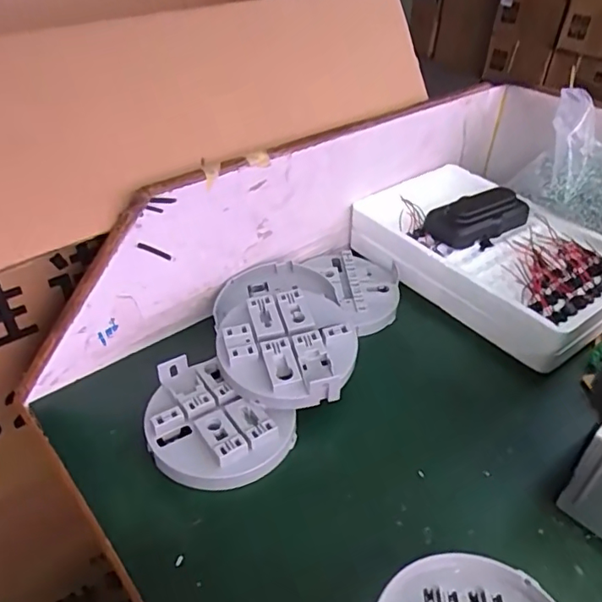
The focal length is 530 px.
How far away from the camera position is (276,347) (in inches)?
15.08

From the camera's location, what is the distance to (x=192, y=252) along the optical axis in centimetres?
42.3

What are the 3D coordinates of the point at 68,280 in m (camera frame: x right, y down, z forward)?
(-0.199, -0.018, 0.455)

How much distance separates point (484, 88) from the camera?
0.60m

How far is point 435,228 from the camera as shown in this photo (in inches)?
19.70

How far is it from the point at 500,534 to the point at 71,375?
31.8 cm

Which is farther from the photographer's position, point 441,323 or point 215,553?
point 441,323

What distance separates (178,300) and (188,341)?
1.75 inches

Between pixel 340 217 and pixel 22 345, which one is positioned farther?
pixel 340 217

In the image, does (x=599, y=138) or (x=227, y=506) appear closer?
(x=227, y=506)

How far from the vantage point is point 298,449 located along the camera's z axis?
37.8 cm

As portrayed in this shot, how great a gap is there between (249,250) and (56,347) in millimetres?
174

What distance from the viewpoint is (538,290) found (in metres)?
0.45

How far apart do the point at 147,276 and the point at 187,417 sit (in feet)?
0.37

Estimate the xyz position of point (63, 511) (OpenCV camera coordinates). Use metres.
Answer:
(-0.259, 0.230, 0.583)

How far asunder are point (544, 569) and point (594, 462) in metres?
0.07

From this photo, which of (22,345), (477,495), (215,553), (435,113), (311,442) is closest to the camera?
(215,553)

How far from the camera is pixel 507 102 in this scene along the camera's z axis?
63.4 centimetres

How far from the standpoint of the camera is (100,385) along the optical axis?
0.41 meters

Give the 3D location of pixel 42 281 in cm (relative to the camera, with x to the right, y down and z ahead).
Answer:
(-21.0, -1.6, 43.5)

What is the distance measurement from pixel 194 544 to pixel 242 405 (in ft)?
0.31

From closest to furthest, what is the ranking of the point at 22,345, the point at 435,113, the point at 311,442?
1. the point at 311,442
2. the point at 22,345
3. the point at 435,113

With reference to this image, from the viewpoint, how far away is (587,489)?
0.31 metres
